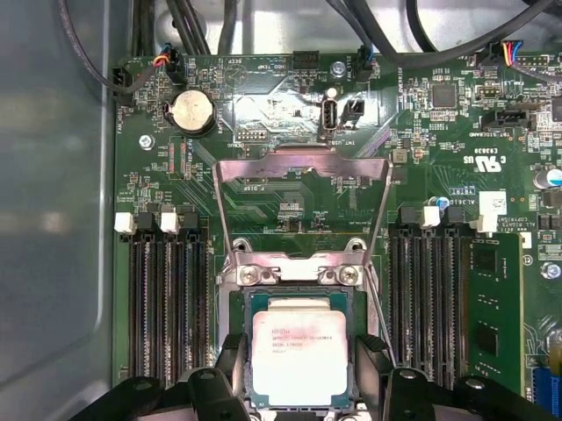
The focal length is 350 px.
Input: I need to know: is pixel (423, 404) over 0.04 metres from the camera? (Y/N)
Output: Y.
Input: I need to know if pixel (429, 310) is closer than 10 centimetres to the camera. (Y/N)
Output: N.
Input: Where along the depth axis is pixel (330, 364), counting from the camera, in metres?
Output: Approximately 0.157 metres.
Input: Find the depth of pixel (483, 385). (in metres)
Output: Approximately 0.103 metres.
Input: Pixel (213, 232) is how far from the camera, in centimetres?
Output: Approximately 16.9 centimetres.
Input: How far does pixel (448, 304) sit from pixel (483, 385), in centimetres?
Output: Approximately 6.3 centimetres.
